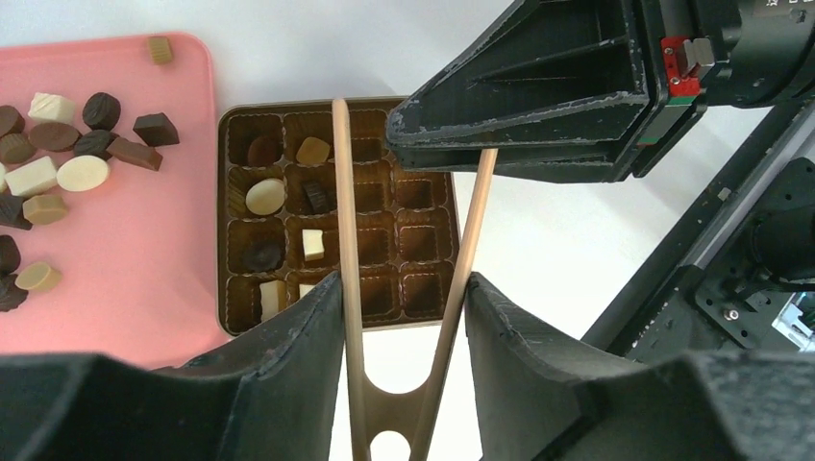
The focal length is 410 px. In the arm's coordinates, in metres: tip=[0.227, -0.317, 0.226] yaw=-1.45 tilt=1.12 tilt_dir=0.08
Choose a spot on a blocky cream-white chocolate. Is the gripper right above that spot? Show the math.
Blocky cream-white chocolate: at (312, 235)
Going straight down, the gripper lands at: (389, 308)
Error right in the image ~ -0.060 m
Error up in the image ~ 0.058 m
Image right, in the arm's axes = (cos(yaw), sin(yaw)) = (cos(-1.45), sin(-1.45)) = (0.121, -0.993)
Image up, in the arm's axes = (-sin(yaw), cos(yaw)) = (0.993, 0.121)
Move = error right * image right + error up * image up = -0.060 * (0.121, -0.993) + 0.058 * (0.993, 0.121) = (0.050, 0.067) m
Goal = tip + move = (0.227, -0.317) + (0.050, 0.067) = (0.277, -0.250) m
Length of the move = sqrt(0.050**2 + 0.067**2) = 0.084 m
Lined up (within 0.02 m)? 0.084 >= 0.02, so no
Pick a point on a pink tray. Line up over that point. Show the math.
Pink tray: at (128, 307)
Going straight down, the gripper lands at: (389, 308)
Error right in the image ~ -0.215 m
Error up in the image ~ 0.004 m
Image right, in the arm's axes = (cos(yaw), sin(yaw)) = (cos(-1.45), sin(-1.45)) = (0.121, -0.993)
Image up, in the arm's axes = (-sin(yaw), cos(yaw)) = (0.993, 0.121)
Move = error right * image right + error up * image up = -0.215 * (0.121, -0.993) + 0.004 * (0.993, 0.121) = (-0.022, 0.214) m
Goal = tip + move = (0.227, -0.317) + (-0.022, 0.214) = (0.205, -0.103) m
Length of the move = sqrt((-0.022)**2 + 0.214**2) = 0.215 m
Lined up before the move (within 0.02 m)? 0.215 >= 0.02, so no
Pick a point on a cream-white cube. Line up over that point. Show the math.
Cream-white cube: at (52, 108)
Going straight down, the gripper lands at: (389, 308)
Error right in the image ~ -0.291 m
Error up in the image ~ 0.172 m
Image right, in the arm's axes = (cos(yaw), sin(yaw)) = (cos(-1.45), sin(-1.45)) = (0.121, -0.993)
Image up, in the arm's axes = (-sin(yaw), cos(yaw)) = (0.993, 0.121)
Move = error right * image right + error up * image up = -0.291 * (0.121, -0.993) + 0.172 * (0.993, 0.121) = (0.136, 0.310) m
Goal = tip + move = (0.227, -0.317) + (0.136, 0.310) = (0.363, -0.007) m
Length of the move = sqrt(0.136**2 + 0.310**2) = 0.339 m
Lined up before the move (within 0.02 m)? 0.339 >= 0.02, so no
